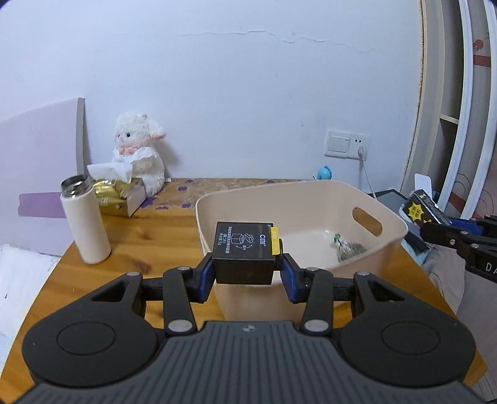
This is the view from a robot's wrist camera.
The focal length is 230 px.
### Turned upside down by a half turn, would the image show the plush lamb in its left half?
no

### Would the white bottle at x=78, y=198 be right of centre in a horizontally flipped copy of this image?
yes

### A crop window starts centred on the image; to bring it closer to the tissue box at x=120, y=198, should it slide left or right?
left

